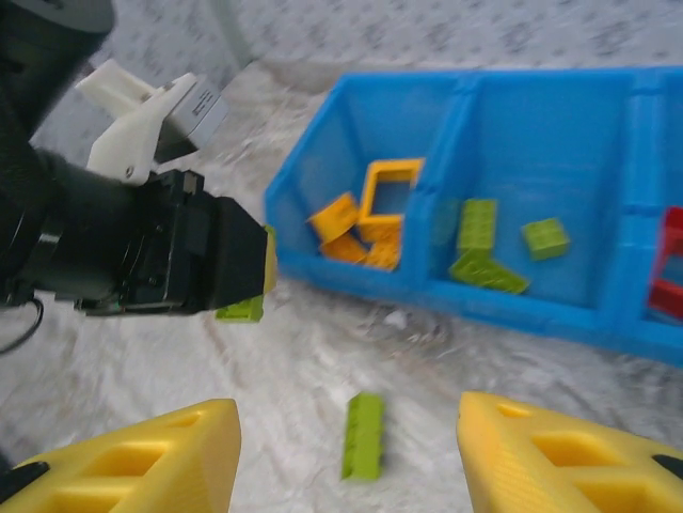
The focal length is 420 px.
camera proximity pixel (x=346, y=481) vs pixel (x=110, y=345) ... pixel (x=346, y=481)
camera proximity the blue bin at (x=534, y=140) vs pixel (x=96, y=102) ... pixel (x=96, y=102)
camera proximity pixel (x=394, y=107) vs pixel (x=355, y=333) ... pixel (x=355, y=333)
